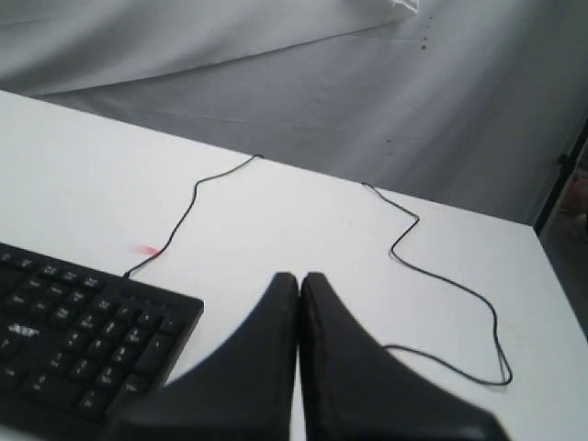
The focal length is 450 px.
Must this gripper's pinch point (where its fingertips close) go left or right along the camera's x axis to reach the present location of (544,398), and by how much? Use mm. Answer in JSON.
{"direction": "right", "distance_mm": 221}

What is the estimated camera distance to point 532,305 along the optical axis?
519mm

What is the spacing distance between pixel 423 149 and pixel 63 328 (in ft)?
3.452

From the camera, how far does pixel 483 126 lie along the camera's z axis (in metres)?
1.182

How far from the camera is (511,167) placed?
4.025 feet

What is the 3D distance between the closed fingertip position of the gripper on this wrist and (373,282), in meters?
0.398

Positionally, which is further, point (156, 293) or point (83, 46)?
point (83, 46)

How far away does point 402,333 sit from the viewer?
444 mm

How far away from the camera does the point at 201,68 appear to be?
1.188 meters

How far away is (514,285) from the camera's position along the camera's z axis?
1.800 ft

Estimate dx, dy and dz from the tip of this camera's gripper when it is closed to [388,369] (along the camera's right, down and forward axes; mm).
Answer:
(13, -7, -49)

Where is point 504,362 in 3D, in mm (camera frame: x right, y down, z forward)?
(201, 153, 435)

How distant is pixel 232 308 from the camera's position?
431 mm

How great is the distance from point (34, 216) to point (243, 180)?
266mm

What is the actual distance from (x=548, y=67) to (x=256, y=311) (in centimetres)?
123.3

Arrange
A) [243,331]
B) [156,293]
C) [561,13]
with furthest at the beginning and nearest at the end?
[561,13]
[156,293]
[243,331]

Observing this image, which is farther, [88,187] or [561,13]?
[561,13]

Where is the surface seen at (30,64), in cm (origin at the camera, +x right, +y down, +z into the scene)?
(-69.2, -36.0, 120.4)

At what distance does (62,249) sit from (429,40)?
37.78 inches

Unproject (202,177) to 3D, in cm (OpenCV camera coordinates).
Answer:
(-12.8, -3.3, 63.8)

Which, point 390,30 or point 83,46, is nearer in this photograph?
point 390,30

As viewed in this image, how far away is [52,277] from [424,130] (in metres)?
1.017

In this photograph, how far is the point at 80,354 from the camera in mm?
337

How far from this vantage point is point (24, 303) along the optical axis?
36.2cm

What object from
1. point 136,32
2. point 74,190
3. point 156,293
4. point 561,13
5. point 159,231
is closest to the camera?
point 156,293

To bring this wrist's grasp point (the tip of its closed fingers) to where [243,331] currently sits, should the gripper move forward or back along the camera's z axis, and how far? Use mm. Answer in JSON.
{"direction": "back", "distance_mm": 36}

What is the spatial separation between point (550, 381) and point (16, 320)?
463 mm
